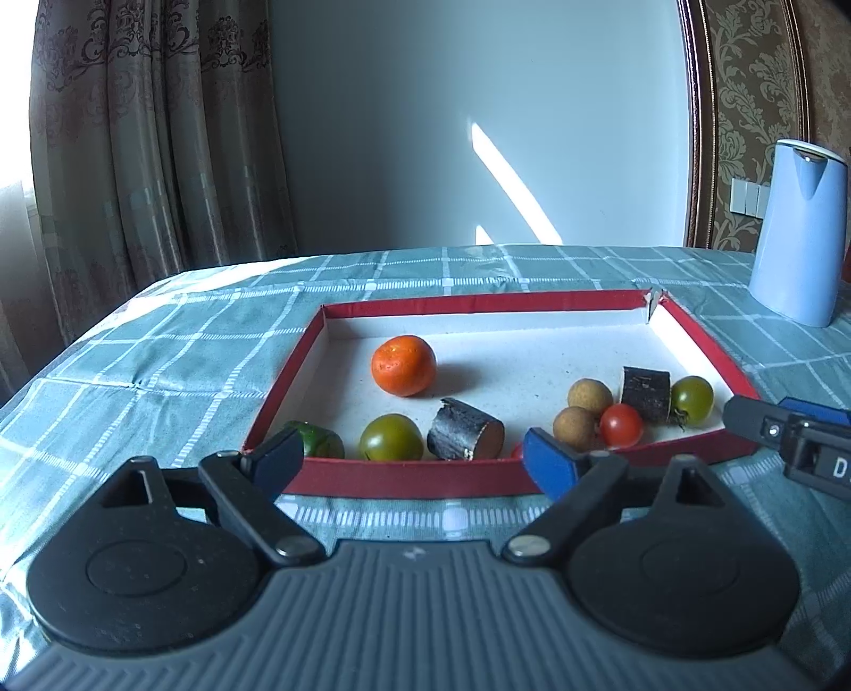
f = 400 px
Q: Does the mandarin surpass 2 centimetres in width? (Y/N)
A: Y
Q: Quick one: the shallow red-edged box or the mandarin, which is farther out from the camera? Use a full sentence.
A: Checking the mandarin against the shallow red-edged box, the farther from the camera turns out to be the shallow red-edged box.
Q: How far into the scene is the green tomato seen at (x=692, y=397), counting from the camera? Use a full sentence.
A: Relative to the camera, the green tomato seen at (x=692, y=397) sits at a depth of 20.4 centimetres.
